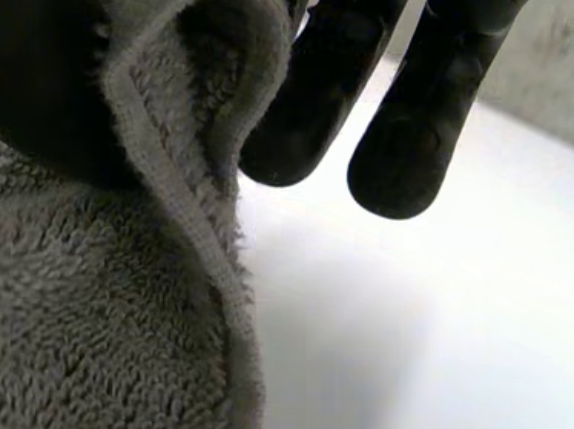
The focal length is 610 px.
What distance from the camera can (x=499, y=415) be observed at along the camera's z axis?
0.216 m

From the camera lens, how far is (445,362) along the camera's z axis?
229 millimetres

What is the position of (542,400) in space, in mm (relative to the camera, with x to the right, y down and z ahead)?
(91, 67, 230)

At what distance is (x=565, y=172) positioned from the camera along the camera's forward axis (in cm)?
47.0

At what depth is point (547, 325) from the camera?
0.896ft

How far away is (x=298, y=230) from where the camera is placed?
0.878 feet

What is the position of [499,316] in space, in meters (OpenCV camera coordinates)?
(0.087, 0.043, 0.265)

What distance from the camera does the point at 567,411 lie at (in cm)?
23.0

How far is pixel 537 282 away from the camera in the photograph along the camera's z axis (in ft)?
0.994

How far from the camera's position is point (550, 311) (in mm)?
284

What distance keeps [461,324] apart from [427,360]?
0.032 m

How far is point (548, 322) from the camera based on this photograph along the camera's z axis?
0.905 ft

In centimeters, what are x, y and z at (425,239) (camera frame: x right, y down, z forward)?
(6.5, 1.2, 30.0)
